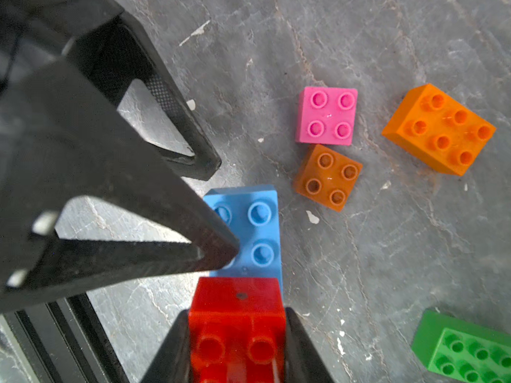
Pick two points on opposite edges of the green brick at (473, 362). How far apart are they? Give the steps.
True size ≈ 3.6 cm
Endpoints: (467, 382), (484, 328)
Apparent size = √((484 − 467)² + (382 − 328)²) = 57 px
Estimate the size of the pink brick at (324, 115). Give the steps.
True size ≈ 3.4 cm
Endpoints: (298, 113), (354, 118)
Apparent size = √((354 − 298)² + (118 − 113)²) = 56 px
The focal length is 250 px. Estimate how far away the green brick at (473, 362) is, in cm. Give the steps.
Depth = focal length × true size / apparent size = 250 × 3.6 / 57 = 15.8 cm
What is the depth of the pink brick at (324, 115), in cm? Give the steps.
Depth = focal length × true size / apparent size = 250 × 3.4 / 56 = 15.2 cm
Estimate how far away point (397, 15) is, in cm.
15.8
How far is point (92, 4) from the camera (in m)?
0.083
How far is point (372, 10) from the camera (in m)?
0.158
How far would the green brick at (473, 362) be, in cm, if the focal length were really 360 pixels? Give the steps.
Depth = focal length × true size / apparent size = 360 × 3.6 / 57 = 22.7 cm
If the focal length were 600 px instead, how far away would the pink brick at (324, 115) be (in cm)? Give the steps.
Depth = focal length × true size / apparent size = 600 × 3.4 / 56 = 36.4 cm
